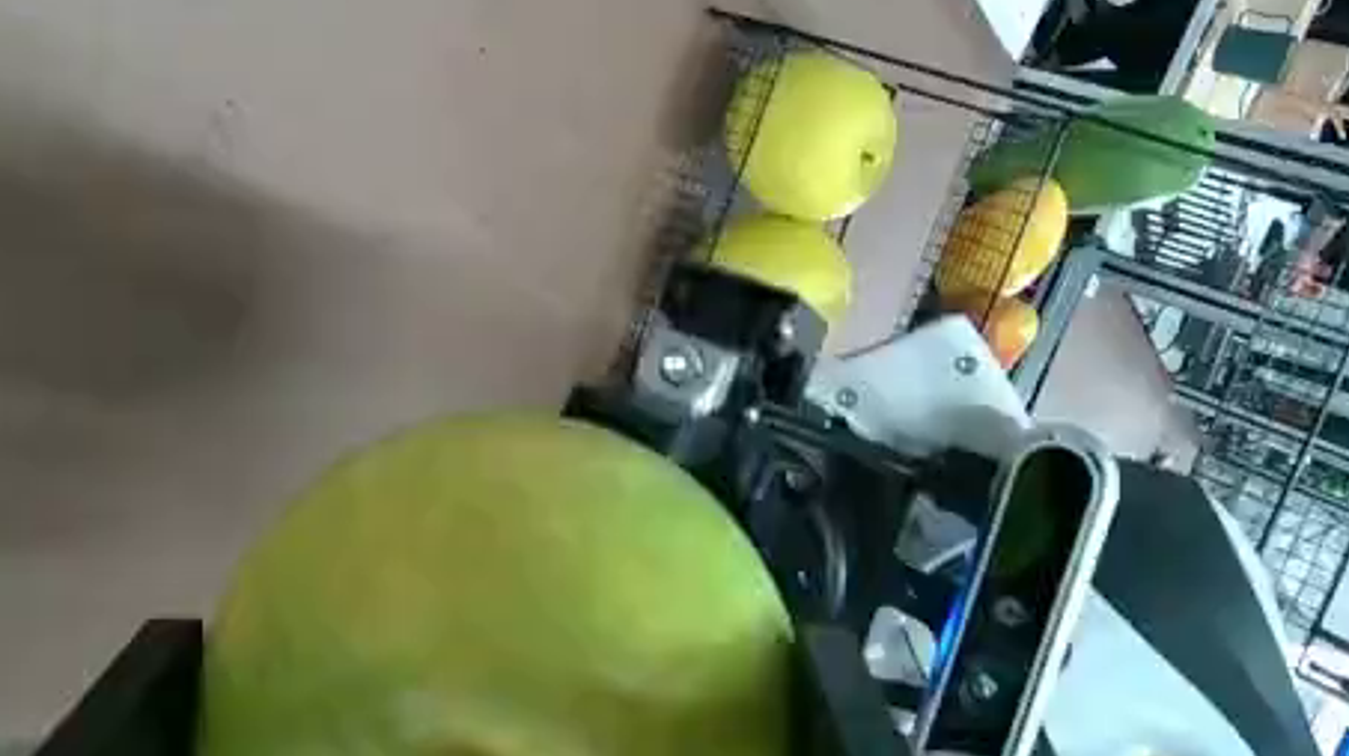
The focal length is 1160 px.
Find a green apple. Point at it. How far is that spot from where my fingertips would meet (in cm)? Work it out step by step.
Where the fingertips would meet: at (503, 653), depth ~ 15.6 cm
Green apple: at (489, 751), depth ~ 12.4 cm
Forward = object depth - fingertip depth = 12.4 - 15.6 = -3.2 cm
Right of the fingertips ~ 0.0 cm
Down from the fingertips ~ 0.0 cm
Distance = sqrt(forward**2 + right**2 + down**2) = sqrt((-3.2)**2 + 0.0**2 + 0.0**2) = 3.2 cm
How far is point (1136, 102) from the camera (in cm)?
69.3
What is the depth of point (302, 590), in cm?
13.3
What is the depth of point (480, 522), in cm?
13.3
